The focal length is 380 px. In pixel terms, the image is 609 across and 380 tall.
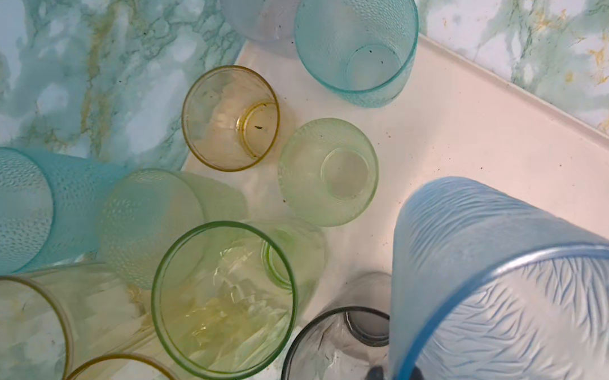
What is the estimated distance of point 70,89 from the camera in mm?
428

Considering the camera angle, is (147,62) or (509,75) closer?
(509,75)

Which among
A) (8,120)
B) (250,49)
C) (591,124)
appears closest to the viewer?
(591,124)

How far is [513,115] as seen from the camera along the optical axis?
0.31 metres

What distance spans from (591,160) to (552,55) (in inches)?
3.76

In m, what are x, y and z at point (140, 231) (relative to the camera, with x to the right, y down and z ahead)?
(-0.105, 0.025, 0.292)

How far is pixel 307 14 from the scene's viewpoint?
24.6cm

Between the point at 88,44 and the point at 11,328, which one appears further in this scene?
the point at 88,44

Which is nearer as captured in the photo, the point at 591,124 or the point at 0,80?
the point at 591,124

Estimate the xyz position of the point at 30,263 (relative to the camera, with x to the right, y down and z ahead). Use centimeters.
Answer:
(-17.2, 4.3, 30.1)

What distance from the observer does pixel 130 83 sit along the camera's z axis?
0.41 meters

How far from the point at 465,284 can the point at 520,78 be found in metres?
0.30

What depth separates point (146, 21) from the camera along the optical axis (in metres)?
0.41

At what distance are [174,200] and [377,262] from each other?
6.81 inches

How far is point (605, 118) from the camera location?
286 millimetres

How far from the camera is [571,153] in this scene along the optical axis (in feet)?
0.96

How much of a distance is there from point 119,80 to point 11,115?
11.4 cm

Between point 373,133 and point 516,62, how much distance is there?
0.469 feet

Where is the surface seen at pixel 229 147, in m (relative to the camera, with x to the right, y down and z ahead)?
(-0.060, -0.036, 0.353)

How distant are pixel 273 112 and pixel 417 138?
0.14 meters

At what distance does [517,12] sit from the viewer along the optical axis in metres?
0.30

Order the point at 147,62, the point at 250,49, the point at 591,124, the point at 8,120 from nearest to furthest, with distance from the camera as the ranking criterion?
the point at 591,124, the point at 250,49, the point at 147,62, the point at 8,120

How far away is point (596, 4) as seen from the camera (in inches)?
11.22
